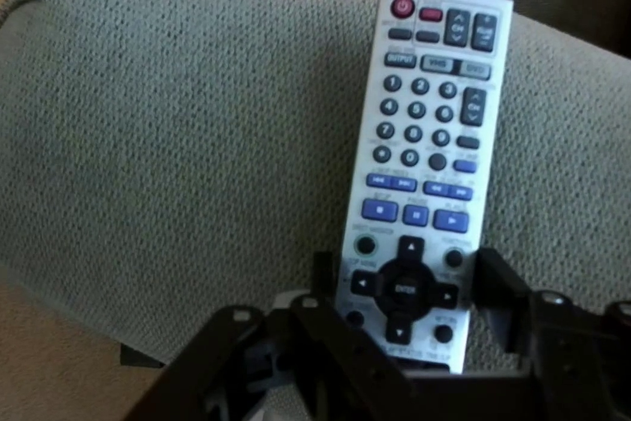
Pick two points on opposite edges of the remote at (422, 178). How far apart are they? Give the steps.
True size ≈ 5.0 cm
Edges: (354, 169), (487, 187)
Apparent size = √((487 − 354)² + (187 − 169)²) = 134 px
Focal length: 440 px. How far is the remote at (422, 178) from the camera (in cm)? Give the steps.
Depth = focal length × true size / apparent size = 440 × 5.0 / 134 = 16.4 cm
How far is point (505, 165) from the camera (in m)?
0.183
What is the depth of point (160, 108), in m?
0.195
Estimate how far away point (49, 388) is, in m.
0.935
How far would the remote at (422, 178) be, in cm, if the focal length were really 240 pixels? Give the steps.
Depth = focal length × true size / apparent size = 240 × 5.0 / 134 = 9.0 cm
